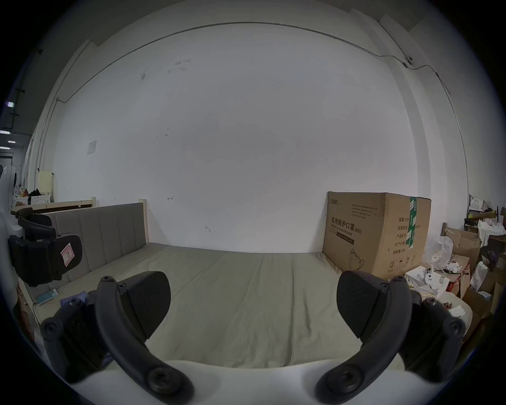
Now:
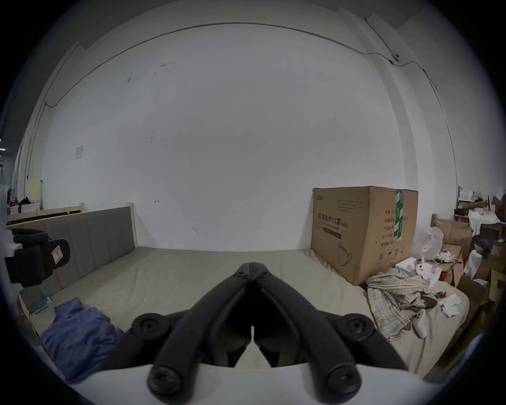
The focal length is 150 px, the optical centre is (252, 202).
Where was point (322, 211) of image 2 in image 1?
[336, 215]
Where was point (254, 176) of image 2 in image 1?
[269, 178]
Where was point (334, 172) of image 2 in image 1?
[349, 176]
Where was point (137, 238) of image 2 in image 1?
[149, 234]
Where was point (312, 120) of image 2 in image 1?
[328, 123]
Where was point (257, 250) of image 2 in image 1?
[269, 251]
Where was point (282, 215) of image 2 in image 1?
[296, 218]
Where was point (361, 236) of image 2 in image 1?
[375, 243]
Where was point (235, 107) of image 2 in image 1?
[252, 107]
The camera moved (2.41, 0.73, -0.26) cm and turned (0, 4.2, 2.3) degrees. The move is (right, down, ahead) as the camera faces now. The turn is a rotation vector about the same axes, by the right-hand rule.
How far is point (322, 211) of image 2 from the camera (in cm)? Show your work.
In image 1: (336, 215)
Lens distortion: too large to triangulate
Depth ≈ 99.2 cm
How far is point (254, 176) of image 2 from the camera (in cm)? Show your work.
In image 1: (269, 178)
Lens distortion: small
With the camera's turn undone = (269, 178) rotated by (0, -4.2, -2.3) degrees = (257, 178)
Shift in x = 257 - 254 = 3 px, too small to triangulate
Depth ≈ 108.3 cm
